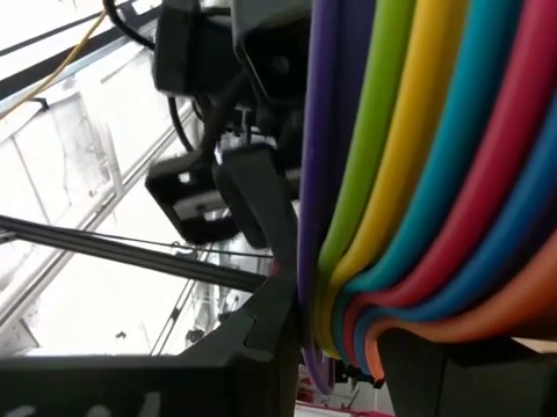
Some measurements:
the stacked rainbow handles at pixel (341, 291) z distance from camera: 8 cm
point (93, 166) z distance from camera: 330 cm
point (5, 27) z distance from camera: 219 cm
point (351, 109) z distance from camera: 7 cm
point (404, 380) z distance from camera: 8 cm
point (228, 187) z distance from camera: 19 cm
